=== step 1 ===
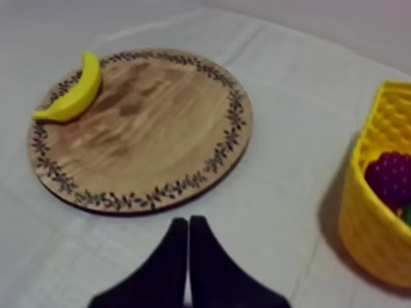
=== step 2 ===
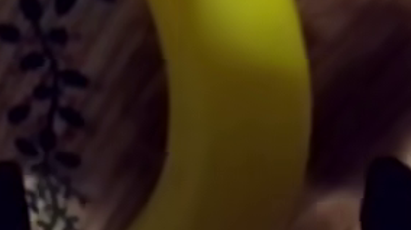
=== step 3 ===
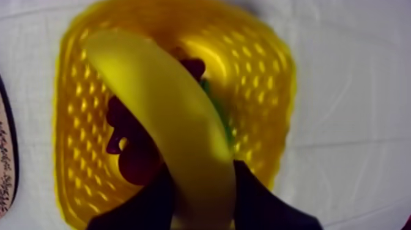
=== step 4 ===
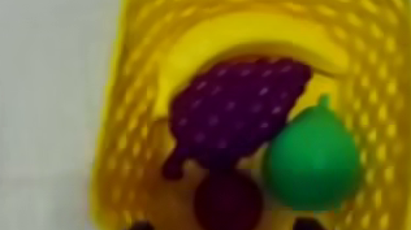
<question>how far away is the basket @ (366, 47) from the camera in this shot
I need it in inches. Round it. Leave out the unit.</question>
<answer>14</answer>
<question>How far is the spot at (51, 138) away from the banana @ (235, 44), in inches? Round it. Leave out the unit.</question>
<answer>6</answer>
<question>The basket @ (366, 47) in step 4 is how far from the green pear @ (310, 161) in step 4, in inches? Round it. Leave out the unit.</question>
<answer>4</answer>
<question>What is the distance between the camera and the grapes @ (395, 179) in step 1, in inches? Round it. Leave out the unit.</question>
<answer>12</answer>
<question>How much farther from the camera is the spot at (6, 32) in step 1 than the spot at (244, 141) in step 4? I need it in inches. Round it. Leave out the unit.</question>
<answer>11</answer>
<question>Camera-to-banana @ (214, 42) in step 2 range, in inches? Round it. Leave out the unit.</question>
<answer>4</answer>
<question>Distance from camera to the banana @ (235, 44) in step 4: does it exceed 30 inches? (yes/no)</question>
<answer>no</answer>
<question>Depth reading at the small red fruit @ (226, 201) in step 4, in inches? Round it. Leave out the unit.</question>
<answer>13</answer>
